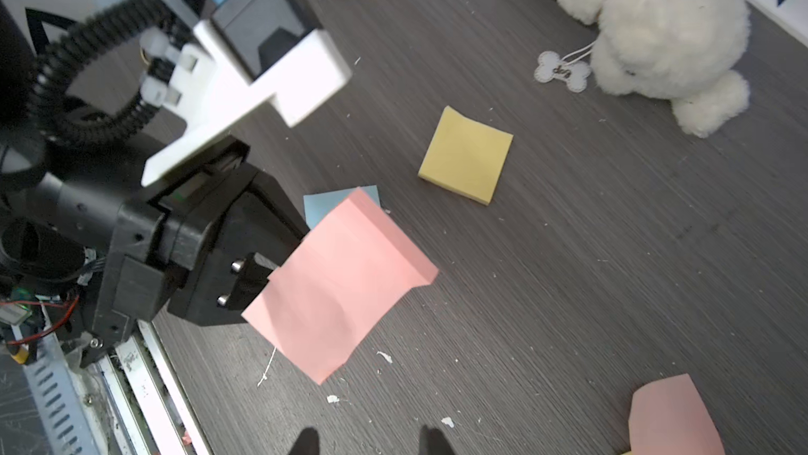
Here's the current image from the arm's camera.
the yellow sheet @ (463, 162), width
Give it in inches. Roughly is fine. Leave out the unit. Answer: 3
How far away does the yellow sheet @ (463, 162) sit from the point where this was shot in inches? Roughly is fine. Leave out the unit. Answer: 14
